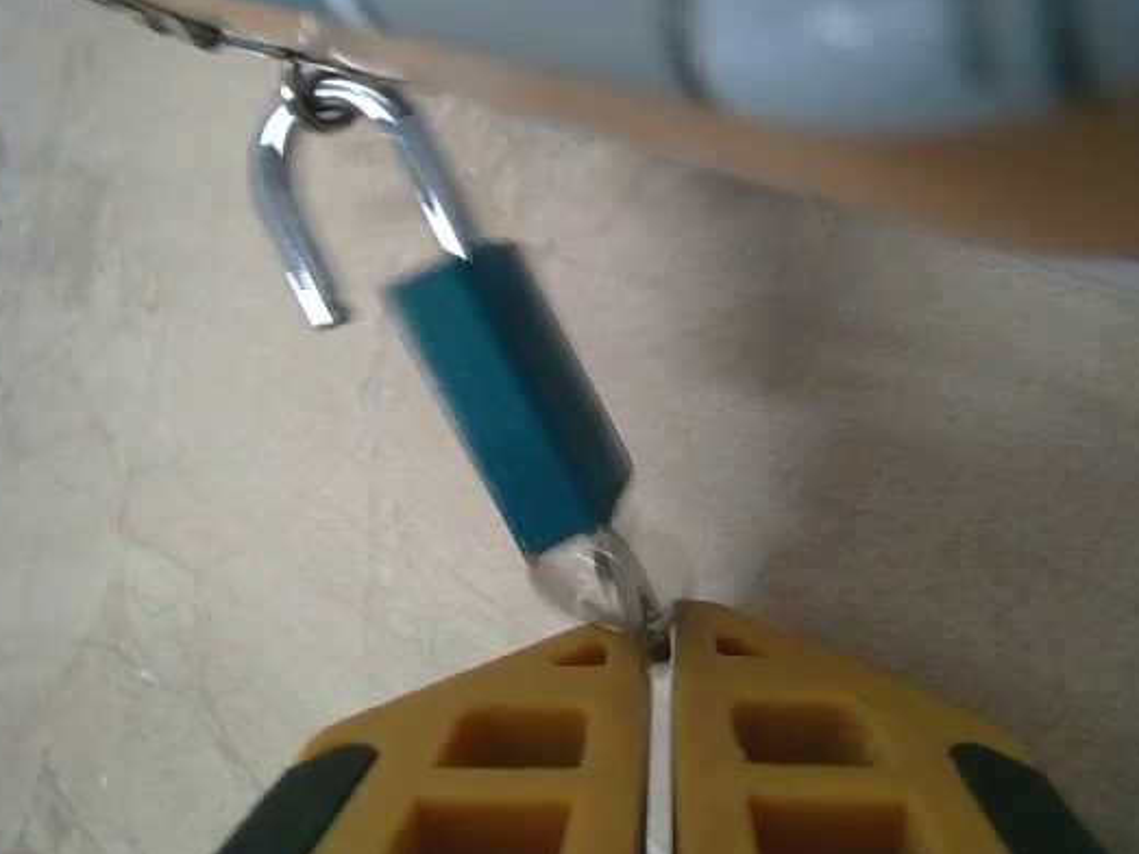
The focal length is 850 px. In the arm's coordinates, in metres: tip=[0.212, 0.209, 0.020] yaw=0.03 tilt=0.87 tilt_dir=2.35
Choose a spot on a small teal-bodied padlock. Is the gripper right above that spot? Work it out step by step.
Small teal-bodied padlock: at (504, 397)
Spot straight below the gripper: (716, 651)
Offset right in the image ≈ 0.009 m, after correcting for the viewing angle (in raw pixels, the point is left of the landing spot)
Offset up in the image ≈ 0.028 m
Image right, in the arm's axes = (cos(yaw), sin(yaw)) = (cos(0.03), sin(0.03)) = (1.000, 0.030)
Image up, in the arm's axes = (-sin(yaw), cos(yaw)) = (-0.030, 1.000)
Move = offset right · image right + offset up · image up = 0.009 · (1.000, 0.030) + 0.028 · (-0.030, 1.000) = (0.008, 0.028) m
New position = tip + move = (0.212, 0.209) + (0.008, 0.028) = (0.220, 0.237) m
Length of the move = √(0.008² + 0.028²) = 0.029 m
Lined up (within 0.02 m)? 0.029 ≥ 0.02, so no
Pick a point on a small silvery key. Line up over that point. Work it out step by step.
Small silvery key: at (595, 578)
Spot straight below the gripper: (716, 651)
Offset right in the image ≈ 0.003 m
Offset up in the image ≈ 0.011 m
Image right, in the arm's axes = (cos(yaw), sin(yaw)) = (cos(0.03), sin(0.03)) = (1.000, 0.030)
Image up, in the arm's axes = (-sin(yaw), cos(yaw)) = (-0.030, 1.000)
Move = offset right · image right + offset up · image up = 0.003 · (1.000, 0.030) + 0.011 · (-0.030, 1.000) = (0.003, 0.011) m
New position = tip + move = (0.212, 0.209) + (0.003, 0.011) = (0.215, 0.220) m
Length of the move = √(0.003² + 0.011²) = 0.011 m
Lined up before the move (within 0.02 m)? 0.011 < 0.02, so yes
